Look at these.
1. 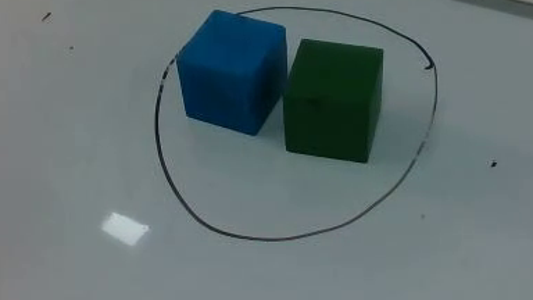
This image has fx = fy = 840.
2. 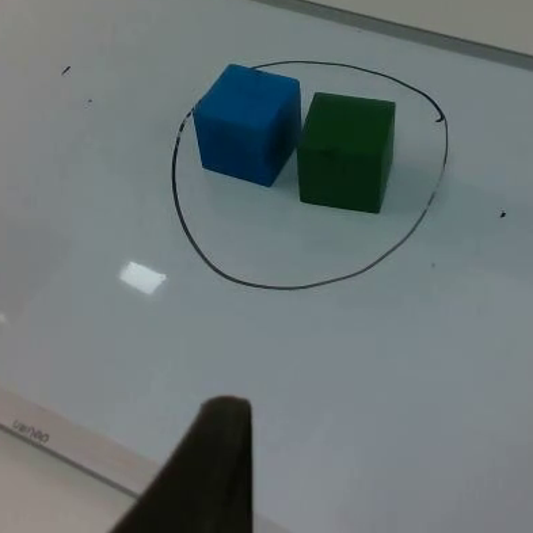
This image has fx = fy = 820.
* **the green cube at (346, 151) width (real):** 53 mm
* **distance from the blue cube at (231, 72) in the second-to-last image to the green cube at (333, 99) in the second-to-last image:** 63 mm
